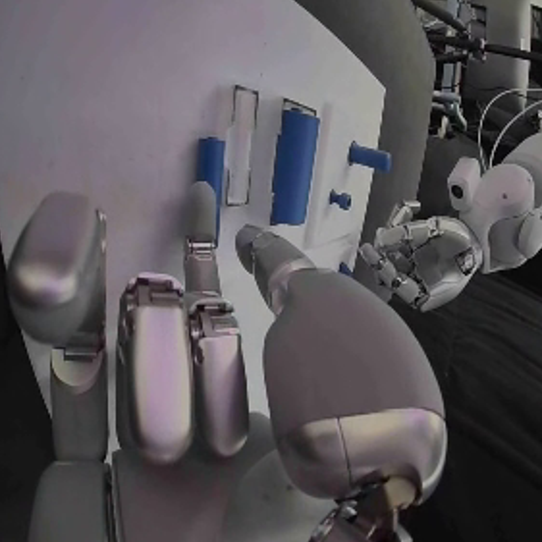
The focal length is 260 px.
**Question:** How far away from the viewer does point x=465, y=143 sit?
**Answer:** 40.0 inches.

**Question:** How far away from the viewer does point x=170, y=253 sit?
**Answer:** 5.5 inches.

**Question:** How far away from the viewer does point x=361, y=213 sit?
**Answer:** 13.5 inches.

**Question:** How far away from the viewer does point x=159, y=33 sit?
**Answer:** 3.7 inches.

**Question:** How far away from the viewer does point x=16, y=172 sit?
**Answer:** 2.7 inches.

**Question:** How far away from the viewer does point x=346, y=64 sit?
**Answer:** 8.5 inches.

